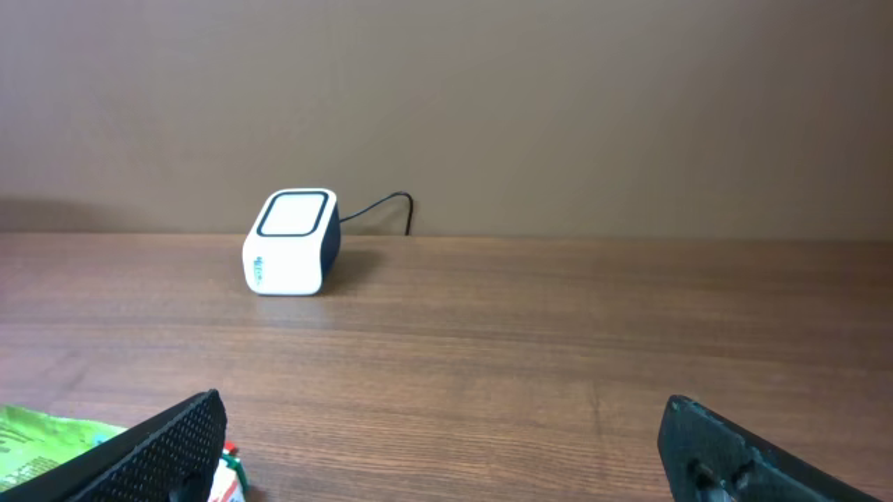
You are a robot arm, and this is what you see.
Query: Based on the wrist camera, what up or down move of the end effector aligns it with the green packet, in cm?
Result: Down by 17.4 centimeters.
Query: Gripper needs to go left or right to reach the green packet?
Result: Left.
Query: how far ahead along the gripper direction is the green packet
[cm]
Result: 15.1 centimeters.
